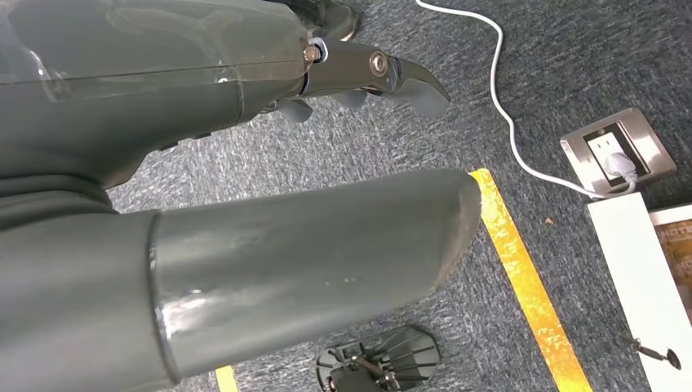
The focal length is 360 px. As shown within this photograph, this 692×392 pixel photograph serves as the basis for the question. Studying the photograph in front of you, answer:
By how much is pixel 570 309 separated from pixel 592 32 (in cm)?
46.2

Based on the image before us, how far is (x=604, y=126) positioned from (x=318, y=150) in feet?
1.69

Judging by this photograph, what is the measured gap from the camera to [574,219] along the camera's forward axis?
56.7cm

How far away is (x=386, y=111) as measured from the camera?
2.341ft

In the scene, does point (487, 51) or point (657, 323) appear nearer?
point (657, 323)

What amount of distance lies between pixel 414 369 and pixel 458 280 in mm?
176

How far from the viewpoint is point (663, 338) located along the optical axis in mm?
442

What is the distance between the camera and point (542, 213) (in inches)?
23.04

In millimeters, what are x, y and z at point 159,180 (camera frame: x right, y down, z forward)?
(-495, -49, 934)

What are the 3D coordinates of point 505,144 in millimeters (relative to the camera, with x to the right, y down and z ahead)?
(281, -96, 620)

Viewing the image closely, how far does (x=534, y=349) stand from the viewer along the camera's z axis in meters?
0.57

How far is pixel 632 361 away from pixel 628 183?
0.27m

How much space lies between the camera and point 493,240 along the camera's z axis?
0.61 metres

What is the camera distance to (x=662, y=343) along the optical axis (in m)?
0.44

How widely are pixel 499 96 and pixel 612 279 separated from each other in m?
0.35

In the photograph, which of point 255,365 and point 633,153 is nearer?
point 633,153

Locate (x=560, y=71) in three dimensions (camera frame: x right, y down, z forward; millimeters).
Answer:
(367, -218, 599)

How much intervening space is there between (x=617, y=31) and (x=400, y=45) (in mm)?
367

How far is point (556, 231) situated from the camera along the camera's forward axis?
57.5 cm

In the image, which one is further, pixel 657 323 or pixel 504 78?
pixel 504 78

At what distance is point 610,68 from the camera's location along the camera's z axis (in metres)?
0.57
